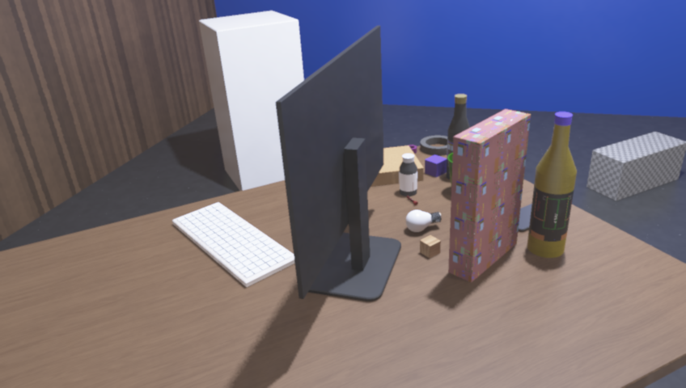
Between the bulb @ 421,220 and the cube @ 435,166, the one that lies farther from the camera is the cube.
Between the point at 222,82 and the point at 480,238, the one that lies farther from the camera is the point at 222,82.
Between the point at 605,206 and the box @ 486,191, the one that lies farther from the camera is the point at 605,206.
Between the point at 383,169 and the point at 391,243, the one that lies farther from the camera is the point at 383,169.
